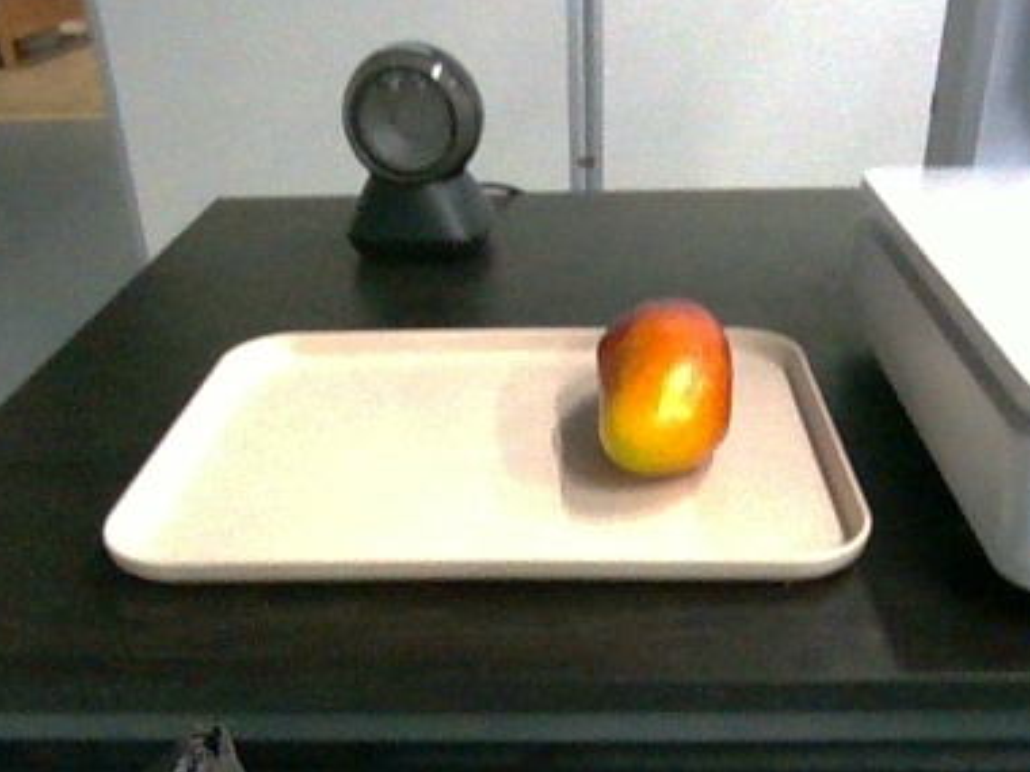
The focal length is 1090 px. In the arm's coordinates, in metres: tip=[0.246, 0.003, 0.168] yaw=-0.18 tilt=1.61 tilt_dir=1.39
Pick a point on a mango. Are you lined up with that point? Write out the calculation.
Mango: at (665, 388)
Spot straight below the gripper: below the image
Error right in the image: about 0.030 m
Error up in the image: about 0.340 m
Image right, in the arm's axes = (cos(yaw), sin(yaw)) = (cos(-0.18), sin(-0.18)) = (0.984, -0.179)
Image up, in the arm's axes = (-sin(yaw), cos(yaw)) = (0.179, 0.984)
Move = error right * image right + error up * image up = 0.030 * (0.984, -0.179) + 0.340 * (0.179, 0.984) = (0.090, 0.329) m
Target = tip + move = (0.246, 0.003) + (0.090, 0.329) = (0.336, 0.332) m
Length of the move = sqrt(0.090^2 + 0.329^2) = 0.341 m
Lined up (within 0.02 m)? 0.341 >= 0.02, so no
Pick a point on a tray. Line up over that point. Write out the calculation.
Tray: at (359, 486)
Spot straight below the gripper: below the image
Error right in the image: about -0.102 m
Error up in the image: about 0.344 m
Image right, in the arm's axes = (cos(yaw), sin(yaw)) = (cos(-0.18), sin(-0.18)) = (0.984, -0.179)
Image up, in the arm's axes = (-sin(yaw), cos(yaw)) = (0.179, 0.984)
Move = error right * image right + error up * image up = -0.102 * (0.984, -0.179) + 0.344 * (0.179, 0.984) = (-0.039, 0.357) m
Target = tip + move = (0.246, 0.003) + (-0.039, 0.357) = (0.207, 0.360) m
Length of the move = sqrt((-0.039)^2 + 0.357^2) = 0.359 m
Lined up before moving (within 0.02 m)? 0.359 >= 0.02, so no
